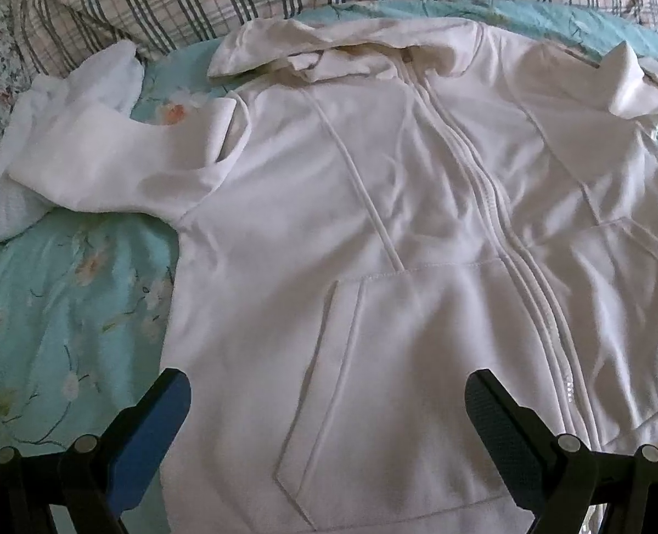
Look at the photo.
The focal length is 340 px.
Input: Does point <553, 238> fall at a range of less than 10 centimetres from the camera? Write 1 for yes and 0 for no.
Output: 0
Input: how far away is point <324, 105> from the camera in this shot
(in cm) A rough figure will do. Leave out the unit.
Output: 34
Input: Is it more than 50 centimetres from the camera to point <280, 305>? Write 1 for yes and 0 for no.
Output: 0
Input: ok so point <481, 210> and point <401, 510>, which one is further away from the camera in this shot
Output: point <481, 210>
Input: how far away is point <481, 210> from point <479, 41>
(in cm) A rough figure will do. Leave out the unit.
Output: 27
